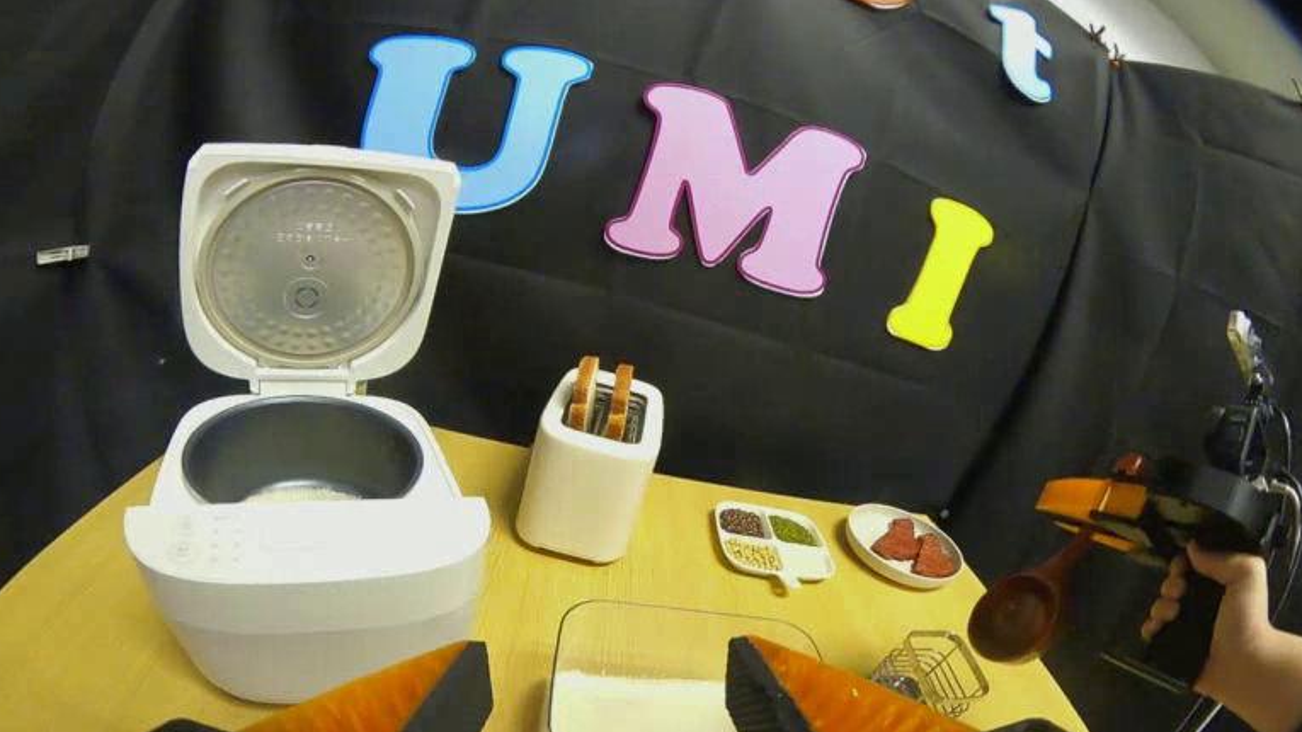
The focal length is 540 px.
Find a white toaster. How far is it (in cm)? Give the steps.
Location: (591, 468)
Edge pixels: (532, 450), (649, 479)
Size in the image = √((649 − 532)² + (479 − 450)²) = 121 px
True size ≈ 11.9 cm
Depth = focal length × true size ÷ size in the image = 540 × 11.9 ÷ 121 = 53.1 cm
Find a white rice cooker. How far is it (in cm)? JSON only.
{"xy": [302, 554], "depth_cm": 24.2}
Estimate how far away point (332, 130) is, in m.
0.642
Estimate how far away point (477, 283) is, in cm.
75.6
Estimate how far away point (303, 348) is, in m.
0.451
